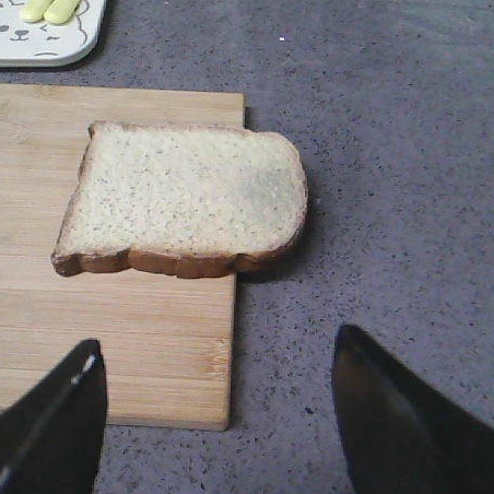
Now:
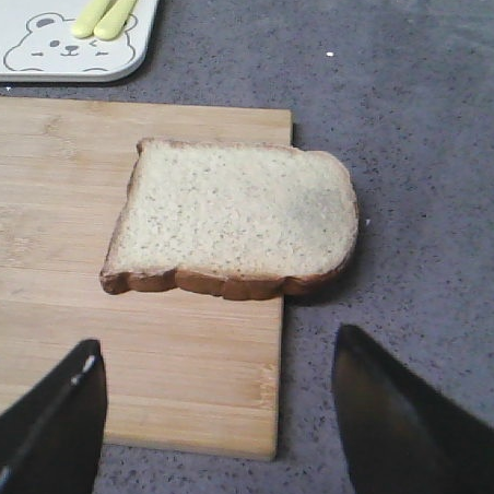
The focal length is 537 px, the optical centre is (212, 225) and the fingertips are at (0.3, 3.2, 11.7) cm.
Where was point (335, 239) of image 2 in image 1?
[285, 217]
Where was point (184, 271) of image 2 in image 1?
[137, 251]
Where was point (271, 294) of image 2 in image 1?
[223, 271]
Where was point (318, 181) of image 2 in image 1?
[269, 162]
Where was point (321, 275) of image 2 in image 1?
[272, 252]
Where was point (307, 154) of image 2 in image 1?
[258, 135]
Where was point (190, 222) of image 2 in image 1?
[143, 203]
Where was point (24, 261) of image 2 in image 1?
out of view
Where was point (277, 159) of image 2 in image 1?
[229, 140]
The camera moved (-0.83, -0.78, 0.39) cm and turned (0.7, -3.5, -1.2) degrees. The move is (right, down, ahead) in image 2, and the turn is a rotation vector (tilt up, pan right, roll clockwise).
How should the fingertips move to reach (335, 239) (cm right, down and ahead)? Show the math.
In image 1: (285, 217)
Lens distortion: small
Without the rotation = (285, 217) rotated by (-0.7, 3.5, 1.2) degrees = (319, 225)
Disparity in x = 319 - 335 = -16 px
Pixels from centre = 319 - 212 = 107 px
Depth = (focal length · move right - pixels from centre · move ahead) / disparity = (537 · (-0.83) - 107 · 0.39) / (-16) = (-445.71 - 41.73) / (-16) = -487.44 / (-16) = 30.5 cm
Right of the camera = (x - centre x) · depth / focal length = (335 - 212) · 30.5 / 537 = 7.0 cm
Down from the camera = (y - centre y) · depth / focal length = (239 - 225) · 30.5 / 537 = 0.8 cm
Offset = (right, down, depth) - fingertips = (7.0, 0.8, 30.5) - (0.3, 3.2, 11.7) = (6.7, -2.4, 18.8) cm
Would closing now pinch that exact spot? no
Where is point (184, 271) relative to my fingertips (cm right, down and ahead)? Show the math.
In image 1: (137, 251)
Lens distortion: small
Without the rotation = (137, 251) rotated by (-0.7, 3.5, 1.2) degrees = (170, 256)
Disparity in y = 256 - 271 = -15 px
Pixels from centre = 256 - 225 = 31 px
Depth = (focal length · move down - pixels from centre · move ahead) / disparity = (537 · (-0.78) - 31 · 0.39) / (-15) = (-418.86 - 12.09) / (-15) = -430.95 / (-15) = 28.7 cm
Right of the camera = (x - centre x) · depth / focal length = (184 - 212) · 28.7 / 537 = -1.5 cm
Down from the camera = (y - centre y) · depth / focal length = (271 - 225) · 28.7 / 537 = 2.5 cm
Offset = (right, down, depth) - fingertips = (-1.5, 2.5, 28.7) - (0.3, 3.2, 11.7) = (-1.8, -0.7, 17.0) cm
Would closing now pinch that exact spot? no
